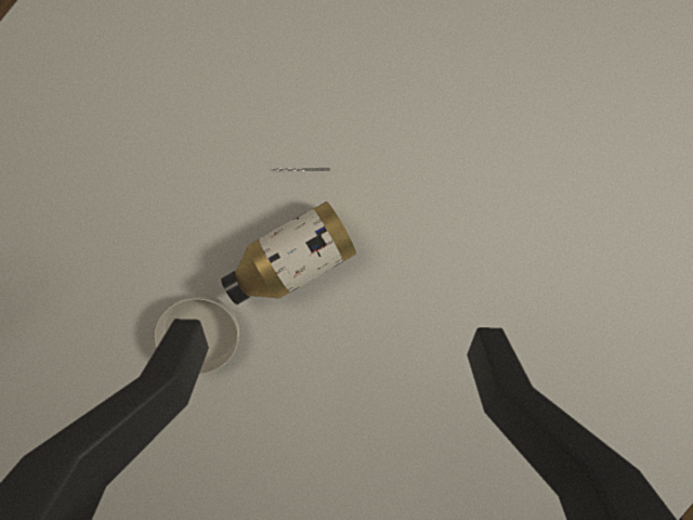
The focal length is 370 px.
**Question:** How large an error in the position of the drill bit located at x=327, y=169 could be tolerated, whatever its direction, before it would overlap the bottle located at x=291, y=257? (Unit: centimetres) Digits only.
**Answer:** 3.6

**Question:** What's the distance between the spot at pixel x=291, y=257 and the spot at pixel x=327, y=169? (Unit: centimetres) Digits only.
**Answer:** 10.6

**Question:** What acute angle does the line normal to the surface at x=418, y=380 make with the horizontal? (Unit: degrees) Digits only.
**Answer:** 90

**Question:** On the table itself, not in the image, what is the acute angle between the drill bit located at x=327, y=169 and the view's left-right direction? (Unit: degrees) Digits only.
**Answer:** 2

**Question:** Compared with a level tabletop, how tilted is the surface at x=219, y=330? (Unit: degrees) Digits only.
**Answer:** 0

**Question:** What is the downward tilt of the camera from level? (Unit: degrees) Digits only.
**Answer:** 77

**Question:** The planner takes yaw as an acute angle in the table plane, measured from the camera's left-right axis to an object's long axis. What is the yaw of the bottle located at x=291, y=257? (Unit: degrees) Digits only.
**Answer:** 29

